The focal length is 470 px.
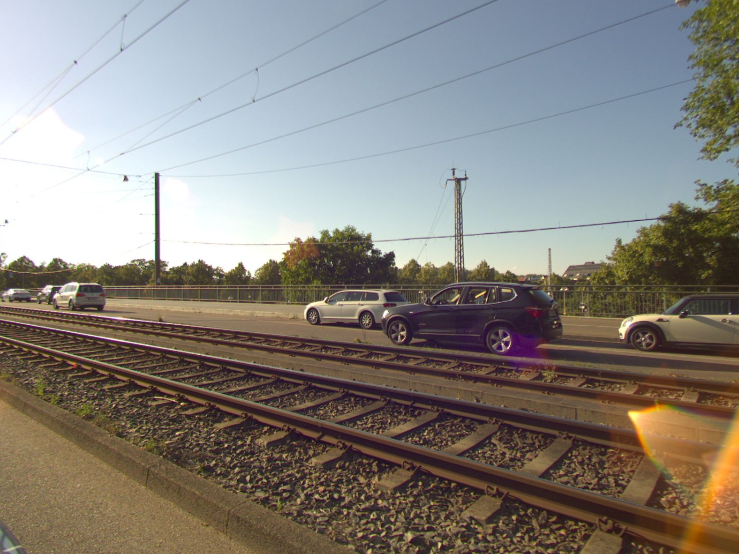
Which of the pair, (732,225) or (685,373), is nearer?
(685,373)

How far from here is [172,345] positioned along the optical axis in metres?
9.79

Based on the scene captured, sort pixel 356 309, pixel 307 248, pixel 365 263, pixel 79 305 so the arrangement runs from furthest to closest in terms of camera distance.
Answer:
1. pixel 365 263
2. pixel 307 248
3. pixel 79 305
4. pixel 356 309

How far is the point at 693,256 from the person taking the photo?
60.3ft

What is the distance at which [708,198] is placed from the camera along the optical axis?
2003 centimetres

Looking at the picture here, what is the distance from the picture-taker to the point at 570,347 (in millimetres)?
9922

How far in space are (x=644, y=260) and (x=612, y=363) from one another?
1075 centimetres

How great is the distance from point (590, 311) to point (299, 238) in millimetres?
26784

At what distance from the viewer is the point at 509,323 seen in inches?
419

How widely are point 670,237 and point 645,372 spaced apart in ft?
39.2

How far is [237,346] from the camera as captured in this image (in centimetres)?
988

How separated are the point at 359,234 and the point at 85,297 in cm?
1907

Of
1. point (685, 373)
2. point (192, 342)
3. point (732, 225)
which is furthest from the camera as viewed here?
point (732, 225)

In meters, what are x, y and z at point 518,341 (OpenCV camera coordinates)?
(3.25, 1.38, 10.47)

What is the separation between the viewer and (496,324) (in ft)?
35.5

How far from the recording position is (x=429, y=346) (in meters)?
11.9

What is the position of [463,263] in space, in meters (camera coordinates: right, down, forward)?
(8.01, -1.18, 40.64)

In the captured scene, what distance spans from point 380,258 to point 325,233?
17.6ft

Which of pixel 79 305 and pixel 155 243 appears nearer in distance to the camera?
pixel 79 305

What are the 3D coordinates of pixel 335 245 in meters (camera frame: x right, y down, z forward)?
(-2.50, -2.18, 33.57)

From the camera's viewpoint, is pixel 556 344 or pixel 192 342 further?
pixel 192 342

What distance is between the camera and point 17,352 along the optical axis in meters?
9.50

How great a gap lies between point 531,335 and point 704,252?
1217 cm
